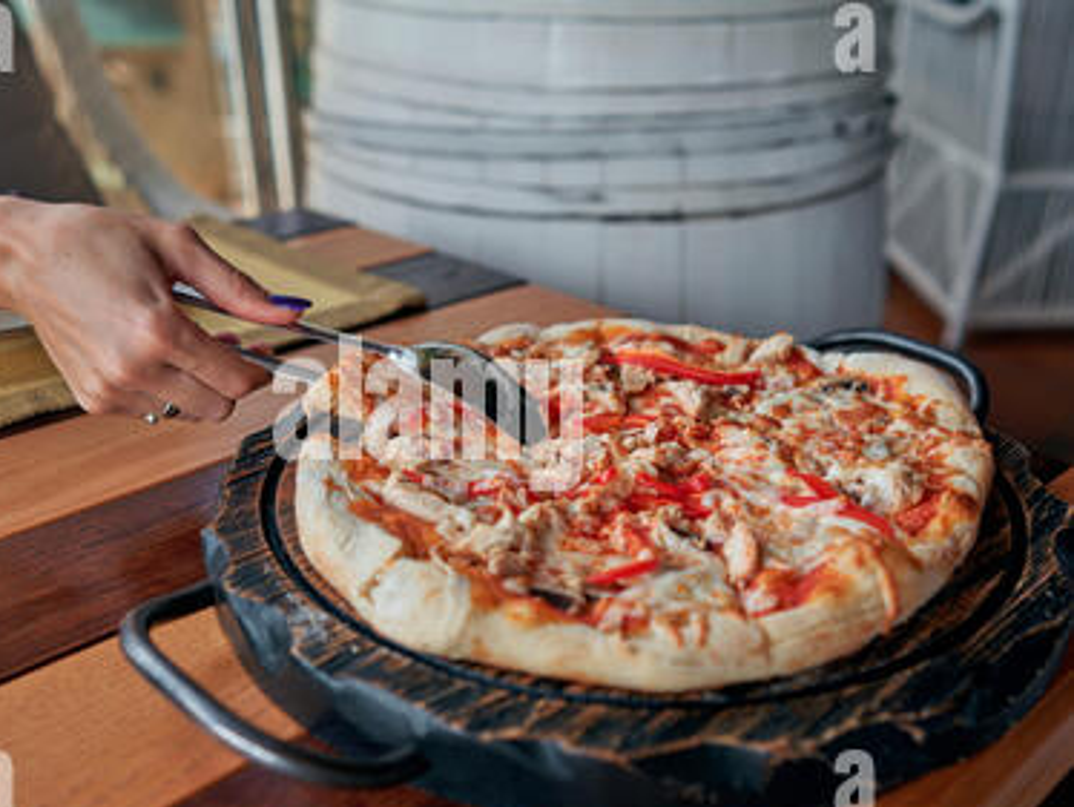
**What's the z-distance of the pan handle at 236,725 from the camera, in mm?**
It's roughly 580 millimeters from the lens.

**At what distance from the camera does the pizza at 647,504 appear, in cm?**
Its depth is about 68 centimeters.

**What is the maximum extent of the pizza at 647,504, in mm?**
Maybe 287 millimeters.

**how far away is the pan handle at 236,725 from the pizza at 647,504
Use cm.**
Around 20 centimeters, point to point.

